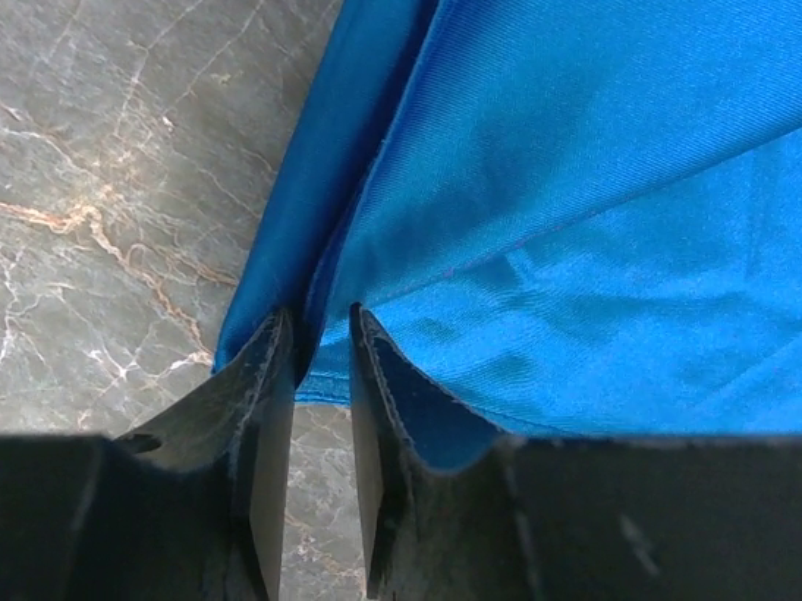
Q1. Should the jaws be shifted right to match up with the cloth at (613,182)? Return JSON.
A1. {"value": true}

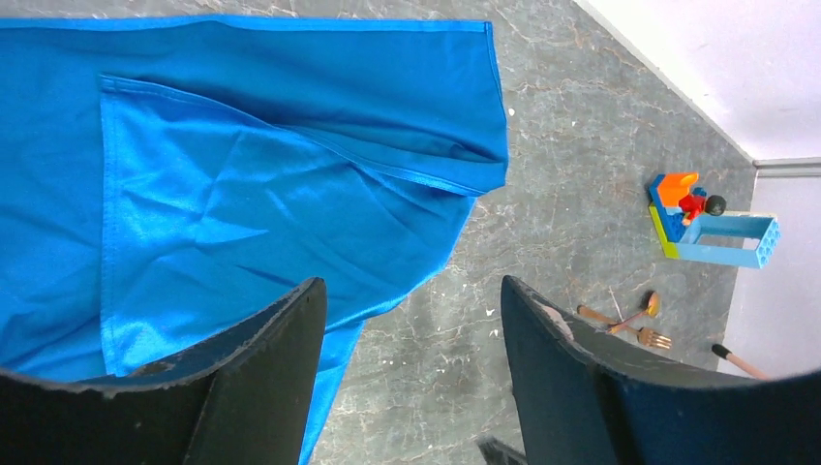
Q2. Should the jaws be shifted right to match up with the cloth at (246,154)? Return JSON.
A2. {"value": false}

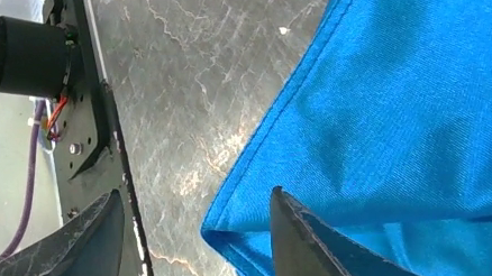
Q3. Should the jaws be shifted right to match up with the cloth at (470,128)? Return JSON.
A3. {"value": true}

